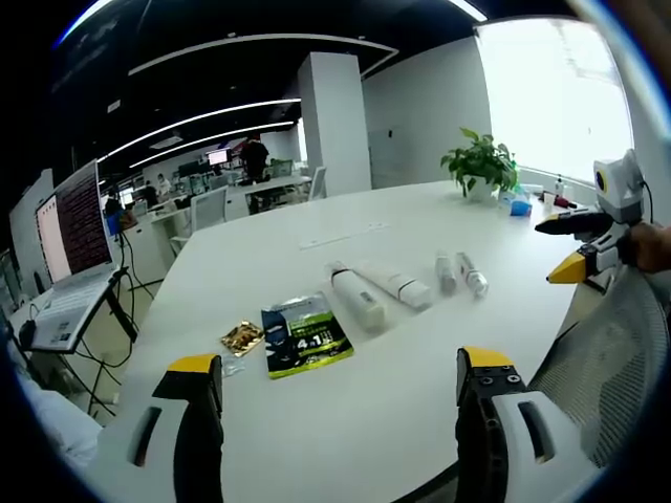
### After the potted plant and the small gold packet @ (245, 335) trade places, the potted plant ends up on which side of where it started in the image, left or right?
Left

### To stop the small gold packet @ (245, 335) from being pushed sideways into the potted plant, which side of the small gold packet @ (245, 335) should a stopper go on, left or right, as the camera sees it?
Right

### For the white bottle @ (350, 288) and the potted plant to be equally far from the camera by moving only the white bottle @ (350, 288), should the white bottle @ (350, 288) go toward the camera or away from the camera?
Away from the camera

